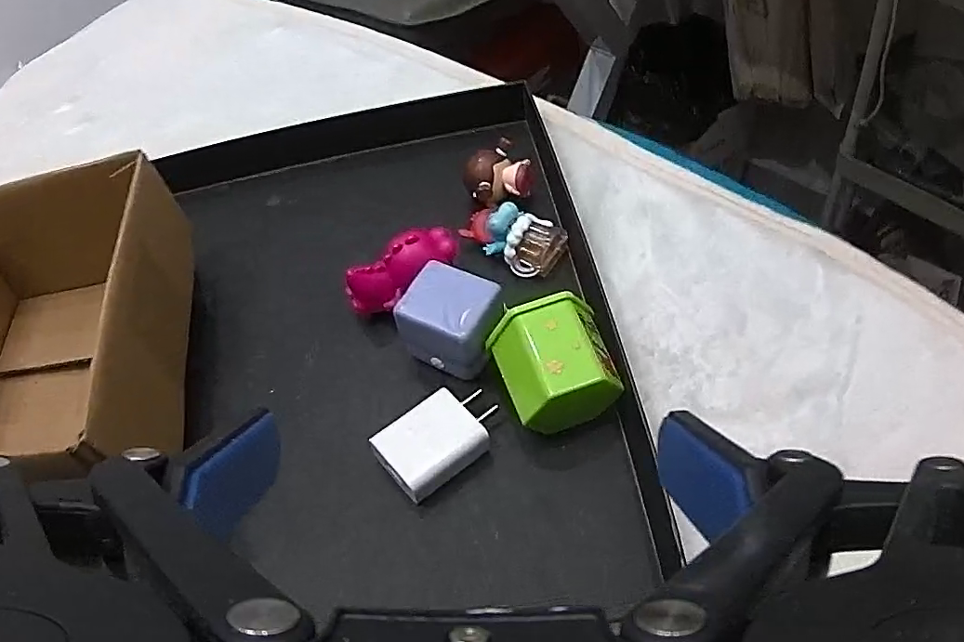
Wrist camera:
> Tell me the distance from the viewpoint to the purple cube. Give it in inches. Digits only.
12.8
> How wide is the box located at <545, 345> where the fingers would close on it? Give it in inches. Digits only.
1.9
> need width of the purple cube
Give it in inches. Digits only.
1.8
> Where along the depth axis is the box located at <545, 345>, counting from the camera? Give it in inches. Digits only.
12.0
> What distance separates the white plug located at <427, 445> from the camera? Give it in inches. Digits only.
12.0
